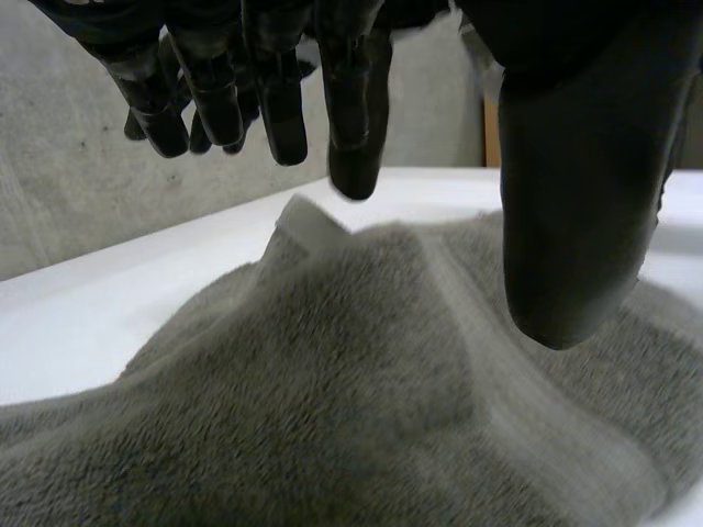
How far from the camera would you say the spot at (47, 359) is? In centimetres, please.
Approximately 36.0 cm

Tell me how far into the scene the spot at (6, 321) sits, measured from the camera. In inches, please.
Approximately 17.6 in

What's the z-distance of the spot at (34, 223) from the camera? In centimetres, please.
Approximately 58.6 cm

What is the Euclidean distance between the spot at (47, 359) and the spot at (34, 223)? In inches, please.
Approximately 12.6 in

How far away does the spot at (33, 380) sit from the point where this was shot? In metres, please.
Approximately 0.332 m

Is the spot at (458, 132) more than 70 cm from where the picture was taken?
Yes

